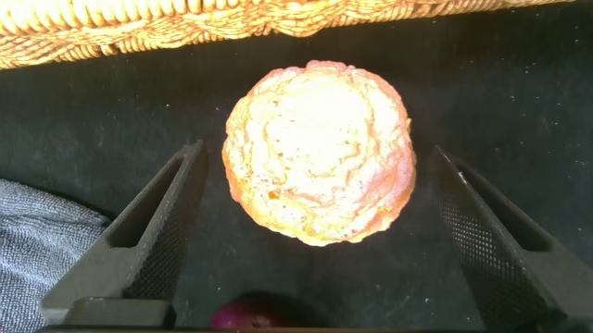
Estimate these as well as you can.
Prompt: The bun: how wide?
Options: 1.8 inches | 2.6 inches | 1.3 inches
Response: 2.6 inches

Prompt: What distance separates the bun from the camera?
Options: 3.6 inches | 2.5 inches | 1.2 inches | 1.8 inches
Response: 3.6 inches

